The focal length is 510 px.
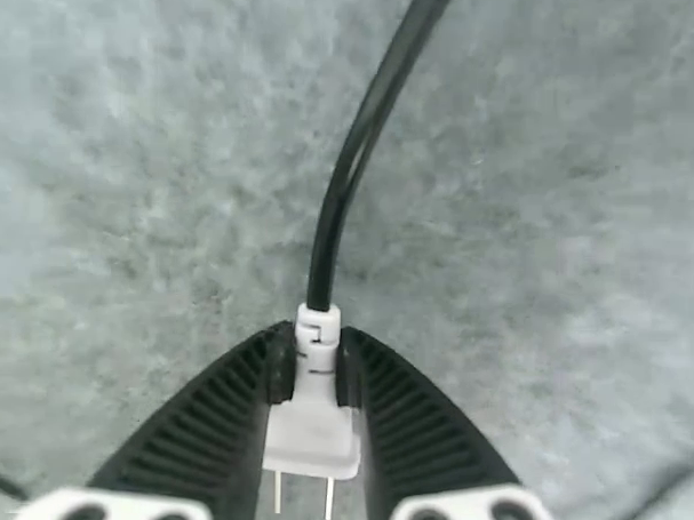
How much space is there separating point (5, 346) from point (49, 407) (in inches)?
0.82

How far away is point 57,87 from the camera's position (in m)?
0.112

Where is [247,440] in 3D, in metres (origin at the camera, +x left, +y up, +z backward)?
(0.017, -0.031, -0.090)

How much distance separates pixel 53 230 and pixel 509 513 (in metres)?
0.115

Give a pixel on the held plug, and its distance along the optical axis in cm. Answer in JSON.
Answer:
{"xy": [310, 422], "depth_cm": 12.5}

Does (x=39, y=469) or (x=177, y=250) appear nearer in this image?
(x=177, y=250)

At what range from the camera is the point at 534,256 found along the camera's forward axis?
0.433 ft

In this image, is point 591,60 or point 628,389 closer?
point 591,60

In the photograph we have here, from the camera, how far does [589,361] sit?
14.5 centimetres

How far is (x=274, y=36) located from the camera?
109 millimetres

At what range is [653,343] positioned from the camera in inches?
5.65

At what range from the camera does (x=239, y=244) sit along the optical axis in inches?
5.03

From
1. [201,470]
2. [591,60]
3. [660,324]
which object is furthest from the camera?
[660,324]

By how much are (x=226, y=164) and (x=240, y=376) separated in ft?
0.160

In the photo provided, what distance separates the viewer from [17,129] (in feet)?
0.379

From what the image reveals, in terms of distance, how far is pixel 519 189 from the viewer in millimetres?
125

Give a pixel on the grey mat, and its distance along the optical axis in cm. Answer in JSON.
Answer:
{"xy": [569, 212], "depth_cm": 12.7}

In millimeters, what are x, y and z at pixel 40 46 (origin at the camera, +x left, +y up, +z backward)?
(64, 45, -109)

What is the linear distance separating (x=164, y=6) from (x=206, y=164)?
3.3 cm
